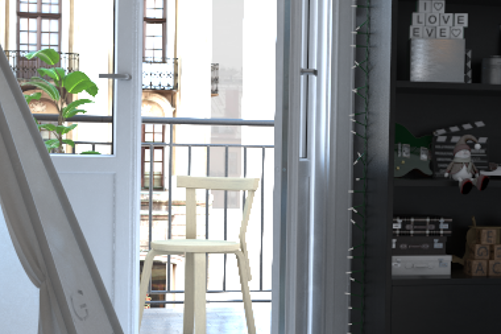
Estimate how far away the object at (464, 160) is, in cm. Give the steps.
Edges: (464, 135), (482, 189)
Physical size: about 17.7 cm
Size in the image = sqrt((482 - 464)^2 + (189 - 135)^2) = 57 px
Focal length: about 1170 px
Depth = focal length * physical size / size in the image = 1170 * 17.7 / 57 = 363.3 cm
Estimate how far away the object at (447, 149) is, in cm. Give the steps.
Edges: (429, 149), (487, 149)
Physical size: about 19.3 cm
Size in the image = 487 - 429 = 58 px
Depth = focal length * physical size / size in the image = 1170 * 19.3 / 58 = 389.3 cm
